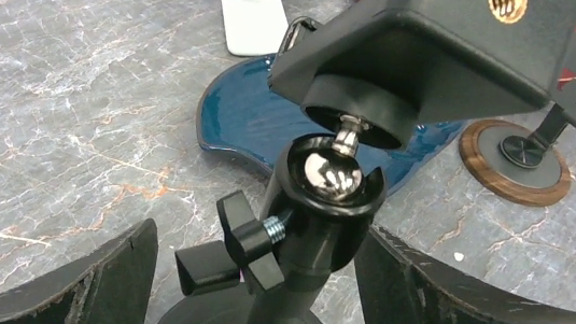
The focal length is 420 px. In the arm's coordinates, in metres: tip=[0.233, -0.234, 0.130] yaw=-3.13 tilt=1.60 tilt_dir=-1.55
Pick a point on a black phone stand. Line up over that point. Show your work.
Black phone stand: at (324, 197)
Going straight down, the gripper lands at: (255, 229)
Offset right in the picture ~ 0.009 m
Offset up in the picture ~ -0.026 m, after correcting for the viewing angle (in raw pixels, the point is above the landing spot)
Picture right, in the arm's axes = (cos(yaw), sin(yaw)) = (cos(-3.13), sin(-3.13)) = (-1.000, -0.012)
Picture up, in the arm's axes = (-sin(yaw), cos(yaw)) = (0.012, -1.000)
Move = offset right * picture right + offset up * picture up = 0.009 * (-1.000, -0.012) + (-0.026) * (0.012, -1.000) = (-0.009, 0.026) m
Goal = tip + move = (0.233, -0.234) + (-0.009, 0.026) = (0.224, -0.208) m
Length of the move = sqrt((-0.009)**2 + 0.026**2) = 0.028 m
Lined up before moving (within 0.02 m)? 0.028 >= 0.02, so no
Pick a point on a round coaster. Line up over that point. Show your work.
Round coaster: at (492, 173)
Going straight down, the gripper lands at: (255, 229)
Offset right in the picture ~ 0.204 m
Offset up in the picture ~ 0.142 m
Picture right, in the arm's axes = (cos(yaw), sin(yaw)) = (cos(-3.13), sin(-3.13)) = (-1.000, -0.012)
Picture up, in the arm's axes = (-sin(yaw), cos(yaw)) = (0.012, -1.000)
Move = offset right * picture right + offset up * picture up = 0.204 * (-1.000, -0.012) + 0.142 * (0.012, -1.000) = (-0.202, -0.144) m
Goal = tip + move = (0.233, -0.234) + (-0.202, -0.144) = (0.031, -0.378) m
Length of the move = sqrt((-0.202)**2 + (-0.144)**2) = 0.248 m
Lined up before moving (within 0.02 m)? 0.248 >= 0.02, so no
